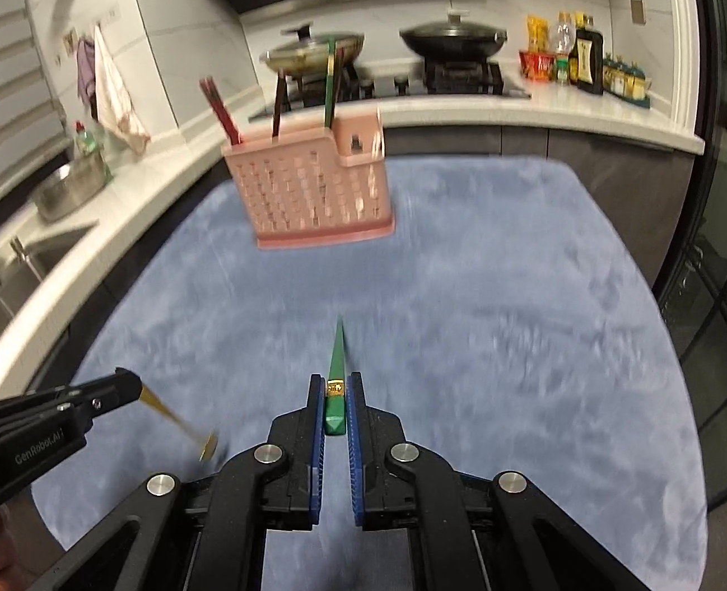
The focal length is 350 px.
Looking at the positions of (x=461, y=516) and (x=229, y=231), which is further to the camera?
(x=229, y=231)

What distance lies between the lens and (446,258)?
0.379 m

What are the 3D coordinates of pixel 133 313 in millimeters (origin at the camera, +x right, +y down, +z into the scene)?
(-315, 24, 401)

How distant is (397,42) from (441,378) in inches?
48.41

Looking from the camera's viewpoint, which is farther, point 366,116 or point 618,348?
point 366,116

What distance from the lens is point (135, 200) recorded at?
0.555 metres

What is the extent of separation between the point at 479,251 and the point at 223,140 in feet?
2.299

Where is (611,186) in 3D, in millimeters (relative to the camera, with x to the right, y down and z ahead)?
(659, -284, 708)

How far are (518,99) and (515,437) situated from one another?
783mm

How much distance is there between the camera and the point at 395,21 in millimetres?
950

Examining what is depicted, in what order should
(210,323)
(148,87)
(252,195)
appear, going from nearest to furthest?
(210,323) → (252,195) → (148,87)

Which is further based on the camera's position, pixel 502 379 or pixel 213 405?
pixel 213 405

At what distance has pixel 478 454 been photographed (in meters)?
0.223

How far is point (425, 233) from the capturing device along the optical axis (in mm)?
417

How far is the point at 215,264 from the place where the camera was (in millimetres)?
444

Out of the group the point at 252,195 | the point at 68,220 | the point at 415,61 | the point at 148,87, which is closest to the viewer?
the point at 252,195

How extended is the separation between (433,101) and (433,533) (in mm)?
831

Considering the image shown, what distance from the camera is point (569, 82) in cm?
84.4

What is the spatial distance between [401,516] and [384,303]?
0.939 ft

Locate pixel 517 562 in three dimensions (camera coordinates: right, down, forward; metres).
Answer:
(0.027, 0.045, 0.041)

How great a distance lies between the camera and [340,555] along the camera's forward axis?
0.604ft

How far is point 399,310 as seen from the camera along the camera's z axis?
0.336 metres

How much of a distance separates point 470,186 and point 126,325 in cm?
52.7
